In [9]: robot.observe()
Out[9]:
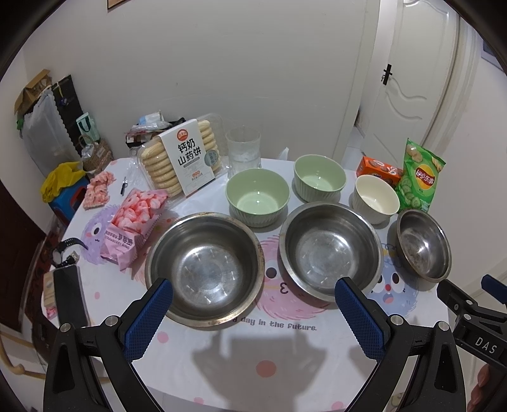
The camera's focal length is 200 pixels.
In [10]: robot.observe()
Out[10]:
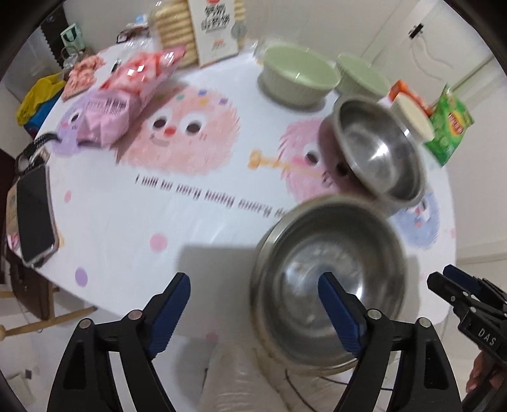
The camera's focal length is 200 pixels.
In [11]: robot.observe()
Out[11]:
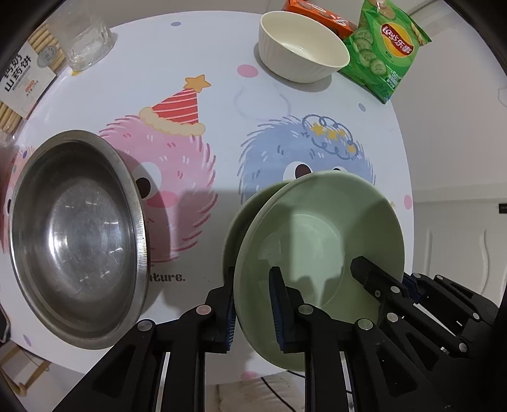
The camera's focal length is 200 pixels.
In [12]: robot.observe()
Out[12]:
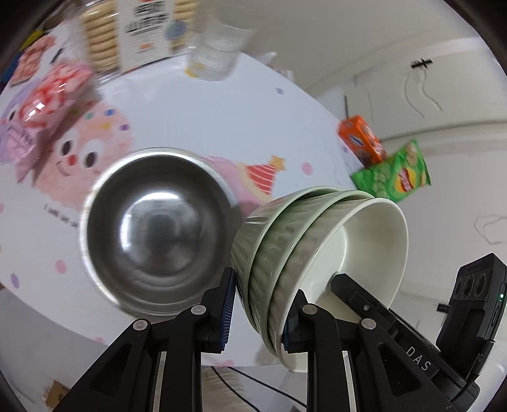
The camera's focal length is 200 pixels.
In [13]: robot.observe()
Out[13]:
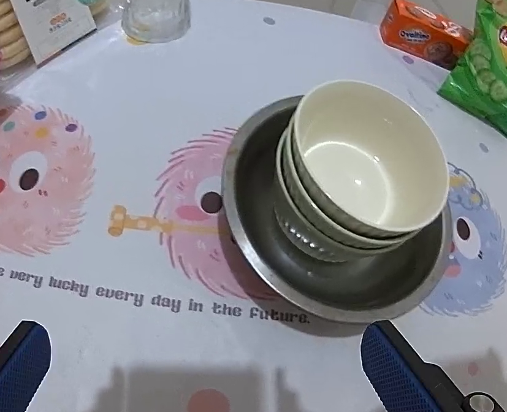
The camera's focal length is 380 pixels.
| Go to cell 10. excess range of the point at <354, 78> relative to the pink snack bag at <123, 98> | 3 in. |
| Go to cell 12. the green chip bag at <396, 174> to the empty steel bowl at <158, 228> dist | 17 in. |
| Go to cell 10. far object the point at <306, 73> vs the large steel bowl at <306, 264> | The point at <306, 73>. |
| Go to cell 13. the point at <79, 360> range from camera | 9 in. |
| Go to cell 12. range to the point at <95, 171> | 7 in. |
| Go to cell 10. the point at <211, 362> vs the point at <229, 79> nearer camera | The point at <211, 362>. |
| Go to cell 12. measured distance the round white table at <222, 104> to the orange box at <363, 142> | 12 in. |
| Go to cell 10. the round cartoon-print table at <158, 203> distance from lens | 8 in. |
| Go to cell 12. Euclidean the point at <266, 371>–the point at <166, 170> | 57 in. |
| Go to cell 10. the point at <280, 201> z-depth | 9 in. |
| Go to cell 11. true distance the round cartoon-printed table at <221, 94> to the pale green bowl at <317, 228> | 6 in. |
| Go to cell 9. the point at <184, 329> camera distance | 10 in. |
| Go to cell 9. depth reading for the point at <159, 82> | 29 in. |
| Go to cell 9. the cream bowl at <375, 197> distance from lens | 16 in. |
